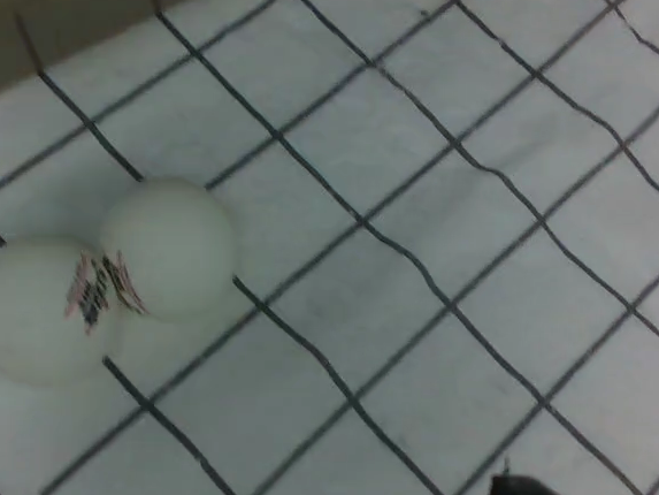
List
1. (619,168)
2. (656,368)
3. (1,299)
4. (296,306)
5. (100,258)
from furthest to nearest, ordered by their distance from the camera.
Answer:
(619,168) → (656,368) → (296,306) → (100,258) → (1,299)

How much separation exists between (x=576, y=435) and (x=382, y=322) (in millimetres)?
68

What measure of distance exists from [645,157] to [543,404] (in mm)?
110

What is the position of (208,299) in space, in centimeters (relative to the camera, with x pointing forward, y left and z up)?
(29.3, 3.4, -1.5)

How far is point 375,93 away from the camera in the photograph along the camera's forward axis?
0.366m

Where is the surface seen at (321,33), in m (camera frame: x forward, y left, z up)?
(0.371, 0.003, 0.075)

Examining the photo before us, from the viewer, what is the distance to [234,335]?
30.8 cm

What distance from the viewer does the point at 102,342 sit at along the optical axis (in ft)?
0.880

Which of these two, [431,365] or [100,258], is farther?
[431,365]

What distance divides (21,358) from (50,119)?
0.095 metres

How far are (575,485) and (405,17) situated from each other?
0.174m

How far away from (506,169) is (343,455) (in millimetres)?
123

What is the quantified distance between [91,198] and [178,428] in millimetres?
78

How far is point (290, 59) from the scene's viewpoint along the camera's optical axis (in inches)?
14.26

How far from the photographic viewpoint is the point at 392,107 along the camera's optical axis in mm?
366

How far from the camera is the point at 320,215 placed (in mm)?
336

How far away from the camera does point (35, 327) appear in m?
0.257

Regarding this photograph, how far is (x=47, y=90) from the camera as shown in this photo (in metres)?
0.328

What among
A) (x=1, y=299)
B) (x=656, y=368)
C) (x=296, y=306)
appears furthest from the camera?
(x=656, y=368)

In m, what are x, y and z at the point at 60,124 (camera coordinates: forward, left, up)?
(0.323, 0.085, 0.039)

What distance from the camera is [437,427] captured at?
12.38 inches

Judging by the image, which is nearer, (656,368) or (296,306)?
(296,306)
